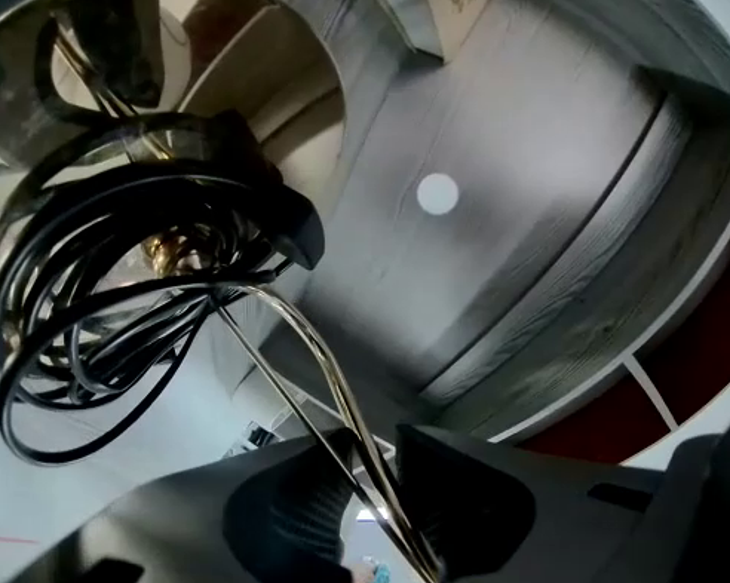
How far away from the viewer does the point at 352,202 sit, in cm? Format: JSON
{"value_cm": 30.6}
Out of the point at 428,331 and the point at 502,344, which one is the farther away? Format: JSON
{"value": "point at 428,331"}
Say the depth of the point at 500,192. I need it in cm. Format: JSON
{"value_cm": 23.6}
